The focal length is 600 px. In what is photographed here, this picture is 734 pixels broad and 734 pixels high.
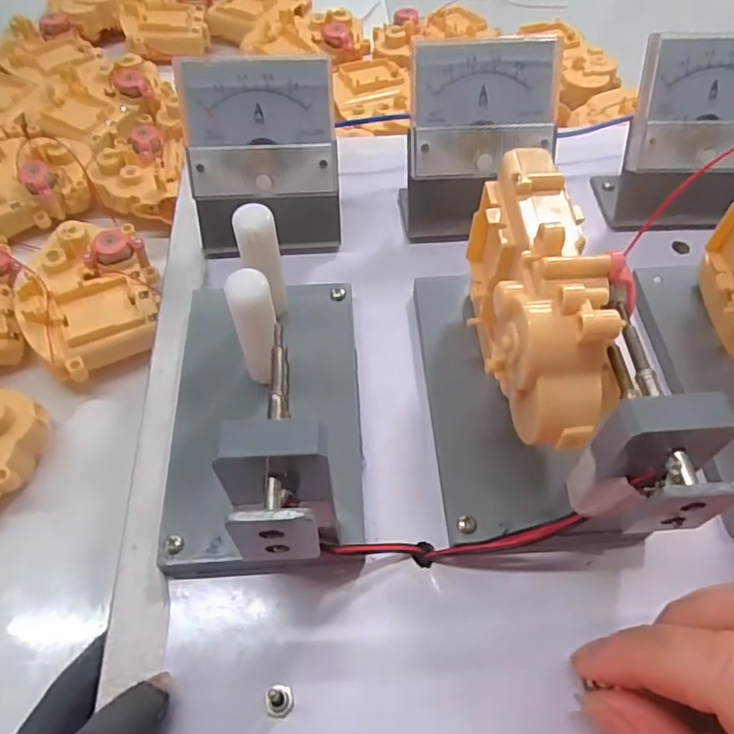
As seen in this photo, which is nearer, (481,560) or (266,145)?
(481,560)

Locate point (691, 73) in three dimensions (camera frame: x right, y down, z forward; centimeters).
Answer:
(14.1, -12.8, 26.0)

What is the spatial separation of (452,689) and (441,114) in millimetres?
224

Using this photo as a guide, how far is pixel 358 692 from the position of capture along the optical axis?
186 millimetres

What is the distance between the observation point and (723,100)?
0.870ft

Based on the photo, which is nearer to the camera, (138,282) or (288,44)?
(138,282)

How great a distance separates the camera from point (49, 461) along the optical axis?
0.301 m

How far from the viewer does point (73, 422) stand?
1.019 feet

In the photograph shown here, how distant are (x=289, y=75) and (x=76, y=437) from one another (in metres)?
0.204

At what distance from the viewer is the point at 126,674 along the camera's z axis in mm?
187

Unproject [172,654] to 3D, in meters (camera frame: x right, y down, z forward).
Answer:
(-0.062, 0.091, 0.190)

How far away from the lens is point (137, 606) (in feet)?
0.648

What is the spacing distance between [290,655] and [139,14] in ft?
1.675

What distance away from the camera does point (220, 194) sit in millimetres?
263

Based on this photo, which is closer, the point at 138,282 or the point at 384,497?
the point at 384,497

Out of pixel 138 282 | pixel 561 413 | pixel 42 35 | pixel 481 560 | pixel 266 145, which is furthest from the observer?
pixel 42 35

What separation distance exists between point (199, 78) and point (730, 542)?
26.9cm

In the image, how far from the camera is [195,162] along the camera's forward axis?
0.832 ft

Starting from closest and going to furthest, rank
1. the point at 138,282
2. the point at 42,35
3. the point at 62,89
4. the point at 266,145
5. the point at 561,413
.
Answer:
the point at 561,413 → the point at 266,145 → the point at 138,282 → the point at 62,89 → the point at 42,35

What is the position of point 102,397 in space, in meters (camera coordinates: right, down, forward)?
(-0.140, 0.016, 0.317)

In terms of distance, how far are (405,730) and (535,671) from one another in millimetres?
44

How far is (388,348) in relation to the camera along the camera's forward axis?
25.7 centimetres

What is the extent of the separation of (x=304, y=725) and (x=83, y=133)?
1.284 ft
